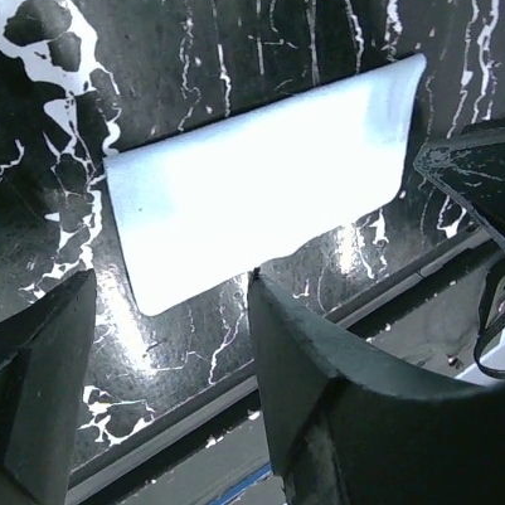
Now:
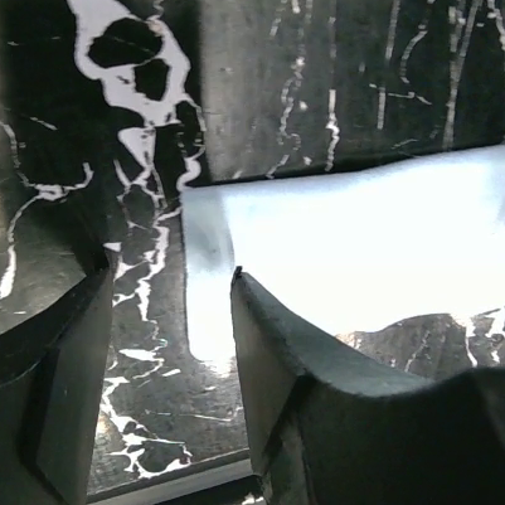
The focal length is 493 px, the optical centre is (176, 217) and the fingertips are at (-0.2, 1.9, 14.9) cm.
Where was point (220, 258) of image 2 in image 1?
[146, 216]
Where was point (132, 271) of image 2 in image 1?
[74, 238]
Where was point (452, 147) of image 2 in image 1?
[320, 83]
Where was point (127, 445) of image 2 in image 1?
[94, 415]
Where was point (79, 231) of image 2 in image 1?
[20, 207]
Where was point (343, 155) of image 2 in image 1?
[237, 101]
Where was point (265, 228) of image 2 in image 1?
[183, 179]
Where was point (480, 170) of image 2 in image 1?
[345, 99]
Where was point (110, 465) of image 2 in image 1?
[81, 439]
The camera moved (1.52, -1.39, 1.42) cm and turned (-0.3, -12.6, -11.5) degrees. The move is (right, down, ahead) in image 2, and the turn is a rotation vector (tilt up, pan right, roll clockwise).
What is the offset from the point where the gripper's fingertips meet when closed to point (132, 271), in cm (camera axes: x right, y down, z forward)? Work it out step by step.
Match in image 1: (74, 238)
Lens distortion: small
Corrected for the turn = (74, 238) rotated by (0.3, 12.6, 11.5) degrees = (181, 225)
Parallax in x = 181 − 132 = 49 px
Pixels from centre = 181 − 176 = 5 px
Depth = (focal length × move right − pixels from centre × move ahead) ÷ parallax = (493 × 1.52 − 5 × 1.42) ÷ 49 = (749.36 − 7.1) ÷ 49 = 742.26 ÷ 49 = 15.1 cm
Right of the camera = (x − centre x) × depth ÷ focal length = (132 − 176) × 15.1 ÷ 493 = -1.3 cm
Down from the camera = (y − centre y) × depth ÷ focal length = (271 − 217) × 15.1 ÷ 493 = 1.7 cm
From the fingertips = (right, down, depth) − fingertips = (-1.3, 1.7, 15.1) − (-0.2, 1.9, 14.9) = (-1.1, -0.2, 0.2) cm
Between the fingers? yes
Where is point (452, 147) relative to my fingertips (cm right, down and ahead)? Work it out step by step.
Match in image 1: (320, 83)
Lens distortion: small
Corrected for the turn = (320, 83) rotated by (0.3, 12.6, 11.5) degrees = (475, 113)
Parallax in y = 113 − 147 = -34 px
Pixels from centre = 113 − 217 = -104 px
Depth = (focal length × move down − pixels from centre × move ahead) ÷ parallax = (493 × (-1.39) − (-104) × 1.42) ÷ (-34) = (-685.27 − (-147.68)) ÷ (-34) = -537.59 ÷ (-34) = 15.8 cm
Right of the camera = (x − centre x) × depth ÷ focal length = (452 − 176) × 15.8 ÷ 493 = 8.8 cm
Down from the camera = (y − centre y) × depth ÷ focal length = (147 − 217) × 15.8 ÷ 493 = -2.2 cm
From the fingertips = (right, down, depth) − fingertips = (8.8, -2.2, 15.8) − (-0.2, 1.9, 14.9) = (9.0, -4.1, 0.9) cm
Between the fingers? no
